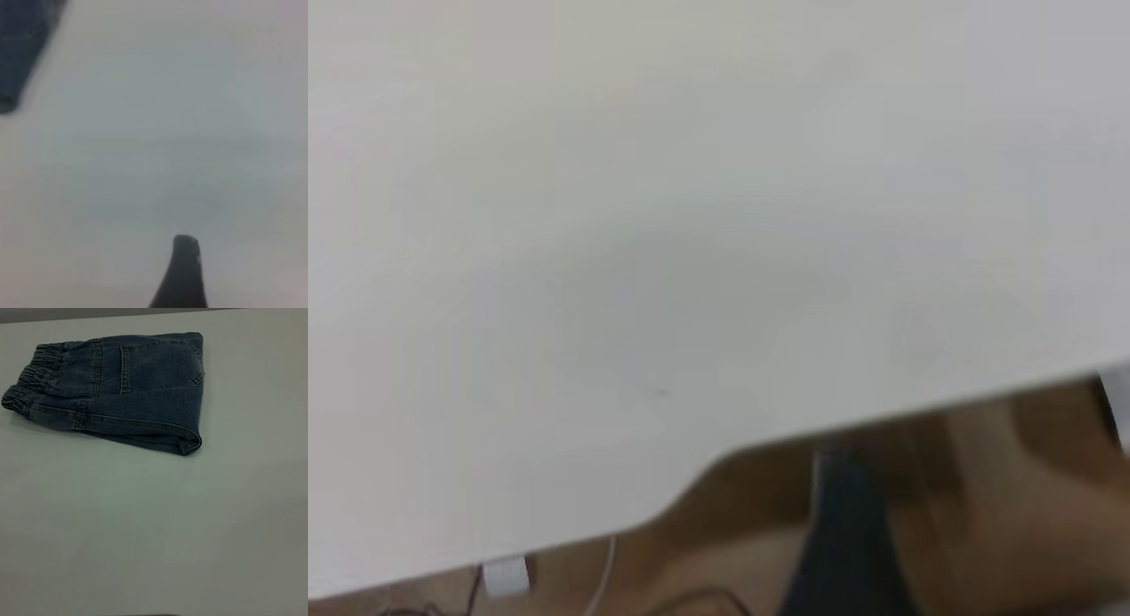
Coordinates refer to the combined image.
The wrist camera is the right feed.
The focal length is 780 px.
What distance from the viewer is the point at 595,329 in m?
0.384

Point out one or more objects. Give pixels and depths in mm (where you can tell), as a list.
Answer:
- small white box (505,578): 358 mm
- white cable (607,570)
- brown floor (1002,502)

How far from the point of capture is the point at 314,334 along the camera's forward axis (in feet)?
1.255

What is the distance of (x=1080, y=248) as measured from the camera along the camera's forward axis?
1.298 feet

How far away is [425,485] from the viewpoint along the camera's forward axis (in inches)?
14.13

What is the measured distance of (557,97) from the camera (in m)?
0.421

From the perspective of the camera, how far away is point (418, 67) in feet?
1.398

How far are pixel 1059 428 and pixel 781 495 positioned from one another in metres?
0.136

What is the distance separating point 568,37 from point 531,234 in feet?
0.377

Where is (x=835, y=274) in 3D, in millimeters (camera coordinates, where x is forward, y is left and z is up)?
(393, -54, 21)

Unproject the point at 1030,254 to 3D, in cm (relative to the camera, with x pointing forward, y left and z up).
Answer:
(39.5, -15.1, 3.1)

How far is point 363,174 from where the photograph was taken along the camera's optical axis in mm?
409

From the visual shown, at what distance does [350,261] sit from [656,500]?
19.4 centimetres

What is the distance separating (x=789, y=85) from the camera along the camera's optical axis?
0.427 m

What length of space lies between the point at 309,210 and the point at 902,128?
30.9 cm
